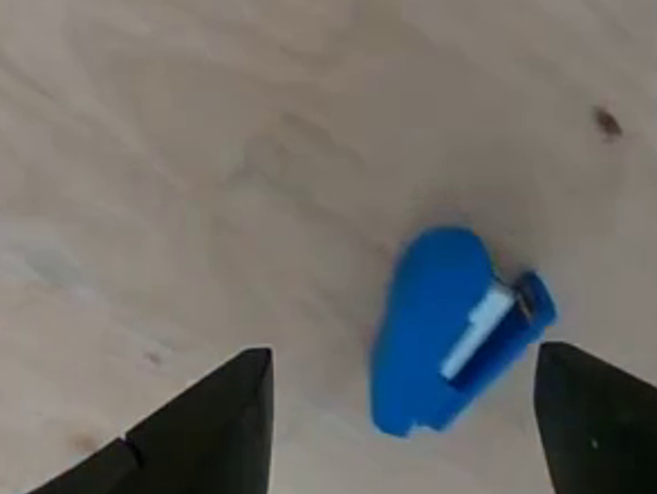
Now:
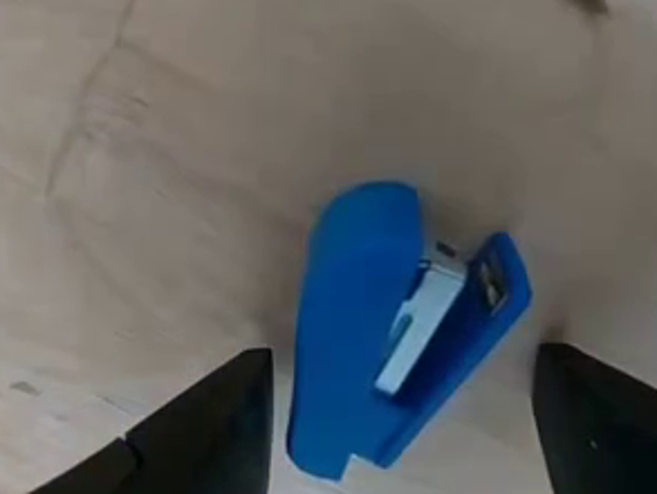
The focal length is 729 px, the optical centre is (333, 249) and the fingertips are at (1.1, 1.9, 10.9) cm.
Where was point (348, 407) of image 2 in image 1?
[417, 385]
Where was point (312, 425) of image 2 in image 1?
[389, 397]
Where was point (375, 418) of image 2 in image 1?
[436, 395]
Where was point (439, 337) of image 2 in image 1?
[490, 340]
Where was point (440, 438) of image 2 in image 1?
[470, 419]
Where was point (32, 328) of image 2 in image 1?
[169, 310]
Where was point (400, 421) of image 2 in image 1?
[453, 398]
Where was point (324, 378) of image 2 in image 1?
[400, 362]
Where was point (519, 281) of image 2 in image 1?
[546, 306]
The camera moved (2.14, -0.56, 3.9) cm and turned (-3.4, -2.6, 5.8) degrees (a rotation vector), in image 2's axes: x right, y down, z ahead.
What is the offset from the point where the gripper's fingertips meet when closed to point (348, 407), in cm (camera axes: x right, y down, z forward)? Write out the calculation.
Same point in image 1: (417, 385)
Lens distortion: small
With the camera's turn undone = (417, 385) rotated by (3.4, 2.6, -5.8) degrees = (461, 331)
Shift in x = 461 - 348 = 113 px
Pixels from centre = 461 - 333 = 128 px
Depth = (focal length · move right - pixels from centre · move ahead) / shift = (729 · 2.14 - 128 · 3.9) / 113 = (1560.06 - 499.2) / 113 = 1060.86 / 113 = 9.4 cm
Right of the camera = (x - centre x) · depth / focal length = (348 - 333) · 9.4 / 729 = 0.2 cm
Down from the camera = (y - centre y) · depth / focal length = (407 - 249) · 9.4 / 729 = 2.0 cm
From the fingertips = (right, down, depth) - fingertips = (0.2, 2.0, 9.4) - (1.1, 1.9, 10.9) = (-0.9, 0.1, -1.5) cm
Is that point where the fingertips would close? yes
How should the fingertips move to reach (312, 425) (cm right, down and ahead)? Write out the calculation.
Same point in image 1: (389, 397)
Lens distortion: small
With the camera's turn undone = (389, 397) rotated by (3.4, 2.6, -5.8) degrees = (434, 345)
Shift in x = 434 - 312 = 122 px
Pixels from centre = 434 - 333 = 101 px
Depth = (focal length · move right - pixels from centre · move ahead) / shift = (729 · 2.14 - 101 · 3.9) / 122 = (1560.06 - 393.9) / 122 = 1166.16 / 122 = 9.6 cm
Right of the camera = (x - centre x) · depth / focal length = (312 - 333) · 9.6 / 729 = -0.3 cm
Down from the camera = (y - centre y) · depth / focal length = (425 - 249) · 9.6 / 729 = 2.3 cm
From the fingertips = (right, down, depth) - fingertips = (-0.3, 2.3, 9.6) - (1.1, 1.9, 10.9) = (-1.4, 0.4, -1.3) cm
Is that point where the fingertips would close? yes
